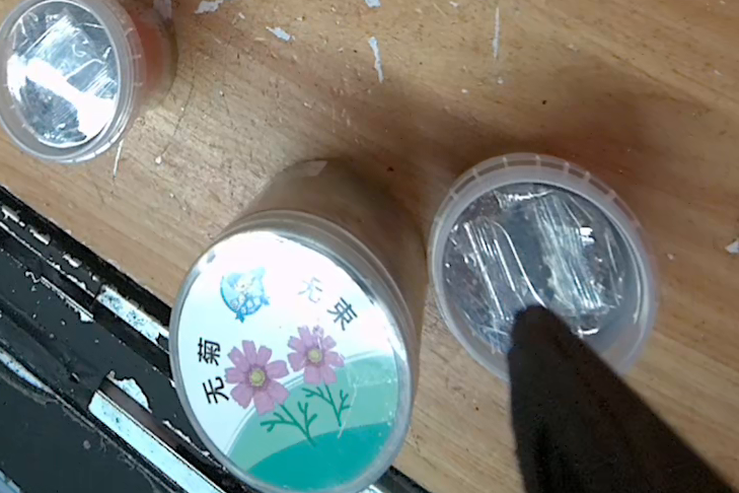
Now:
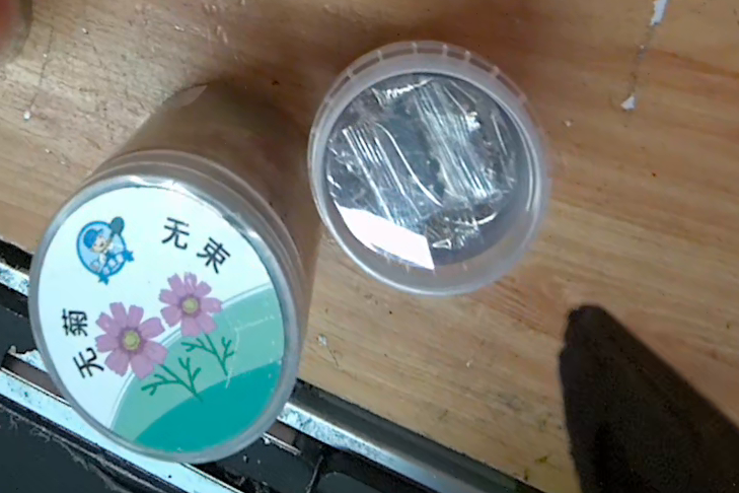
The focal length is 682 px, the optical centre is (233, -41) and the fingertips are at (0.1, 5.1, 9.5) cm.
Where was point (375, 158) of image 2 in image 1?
[491, 255]
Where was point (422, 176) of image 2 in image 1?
[533, 279]
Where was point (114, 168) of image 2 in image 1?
[257, 221]
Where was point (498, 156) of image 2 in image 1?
[608, 273]
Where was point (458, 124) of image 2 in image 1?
[573, 236]
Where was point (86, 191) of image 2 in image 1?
[233, 237]
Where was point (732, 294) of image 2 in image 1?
out of view
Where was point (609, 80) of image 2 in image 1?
[715, 222]
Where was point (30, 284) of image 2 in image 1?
[153, 313]
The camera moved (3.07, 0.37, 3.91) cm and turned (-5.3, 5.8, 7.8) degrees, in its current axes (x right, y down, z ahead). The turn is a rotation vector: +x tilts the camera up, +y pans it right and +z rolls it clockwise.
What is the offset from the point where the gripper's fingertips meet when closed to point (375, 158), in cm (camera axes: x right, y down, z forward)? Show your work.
Match in image 1: (491, 255)
Lens distortion: small
With the camera's turn undone = (491, 255) rotated by (5.3, -5.8, -7.8) degrees = (439, 144)
Shift in x = 439 − 375 = 64 px
Pixels from centre = 439 − 233 = 206 px
Depth = (focal length × move right − pixels from centre × move ahead) / shift = (682 × 3.07 − 206 × 3.91) / 64 = (2093.74 − 805.46) / 64 = 1288.28 / 64 = 20.1 cm
Right of the camera ≈ 4.2 cm
Down from the camera ≈ 5.4 cm
From the fingertips = (right, down, depth) − fingertips = (4.2, 5.4, 20.1) − (0.1, 5.1, 9.5) = (4.1, 0.3, 10.6) cm
If I closed now, would that point be between the fingertips? no
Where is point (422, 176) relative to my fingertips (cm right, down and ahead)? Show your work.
Match in image 1: (533, 279)
Lens distortion: small
With the camera's turn undone = (533, 279) rotated by (5.3, -5.8, -7.8) degrees = (478, 159)
Shift in x = 478 − 422 = 56 px
Pixels from centre = 478 − 233 = 245 px
Depth = (focal length × move right − pixels from centre × move ahead) / shift = (682 × 3.07 − 245 × 3.91) / 56 = (2093.74 − 957.95) / 56 = 1135.79 / 56 = 20.3 cm
Right of the camera ≈ 5.6 cm
Down from the camera ≈ 6.0 cm
From the fingertips = (right, down, depth) − fingertips = (5.6, 6.0, 20.3) − (0.1, 5.1, 9.5) = (5.5, 0.9, 10.8) cm
If I closed now, would that point be between the fingertips? no
